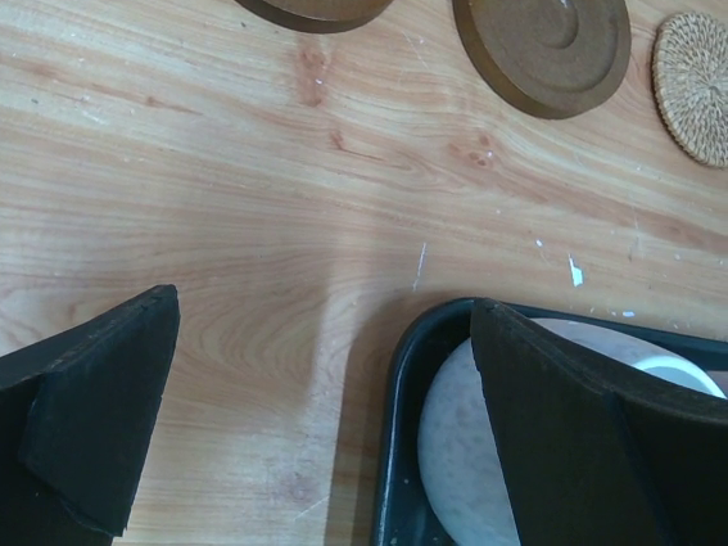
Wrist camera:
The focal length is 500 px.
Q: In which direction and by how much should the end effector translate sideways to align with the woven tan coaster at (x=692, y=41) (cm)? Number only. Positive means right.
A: 22
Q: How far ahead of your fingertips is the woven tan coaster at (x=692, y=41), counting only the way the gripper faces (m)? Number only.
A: 0.21
